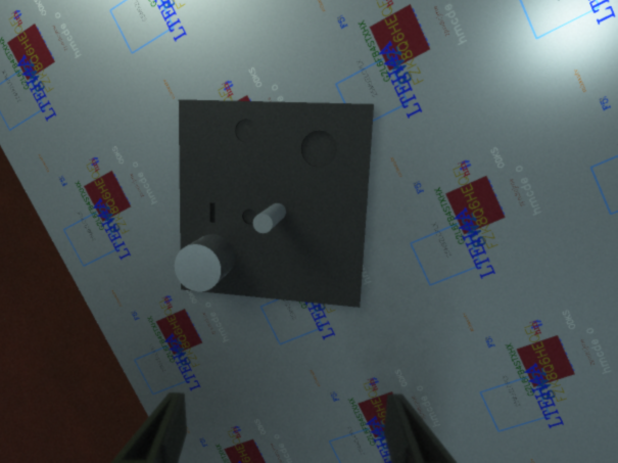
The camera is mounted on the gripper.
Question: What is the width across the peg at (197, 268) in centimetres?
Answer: 4.9

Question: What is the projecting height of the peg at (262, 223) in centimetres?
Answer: 6.6

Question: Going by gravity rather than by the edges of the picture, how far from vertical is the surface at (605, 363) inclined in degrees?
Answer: 90

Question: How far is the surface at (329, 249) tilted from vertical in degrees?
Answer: 90

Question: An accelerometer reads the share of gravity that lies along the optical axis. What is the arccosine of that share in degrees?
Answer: 14

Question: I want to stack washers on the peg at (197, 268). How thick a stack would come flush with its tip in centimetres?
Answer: 4.7

